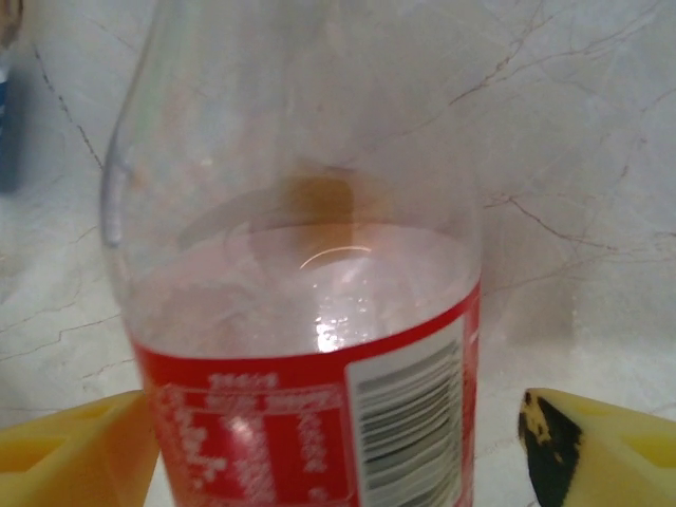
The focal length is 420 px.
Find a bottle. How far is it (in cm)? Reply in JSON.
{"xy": [289, 213], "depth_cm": 10.6}
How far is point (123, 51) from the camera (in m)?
0.102
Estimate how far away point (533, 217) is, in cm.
9.7
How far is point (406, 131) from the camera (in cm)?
9.6
